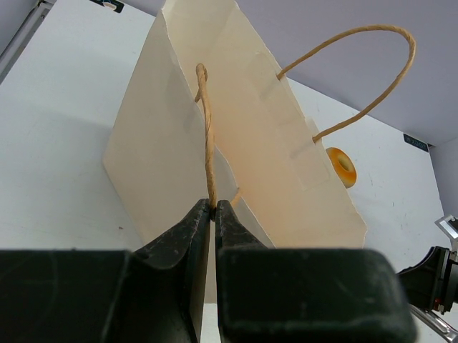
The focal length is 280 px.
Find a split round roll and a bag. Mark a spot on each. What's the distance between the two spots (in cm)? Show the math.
Split round roll: pixel (342, 164), depth ≈ 60.2 cm
Bag: pixel (295, 204), depth ≈ 29.3 cm
Difference across the image ≈ 18.8 cm
Depth difference = 60.2 − 29.3 = 30.9 cm
Straight-line distance = √(difference across the image² + depth difference²) = √(18.8² + 30.9²) = 36.2 cm
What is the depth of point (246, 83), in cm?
31.4
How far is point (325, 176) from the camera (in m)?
0.259
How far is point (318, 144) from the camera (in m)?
0.263
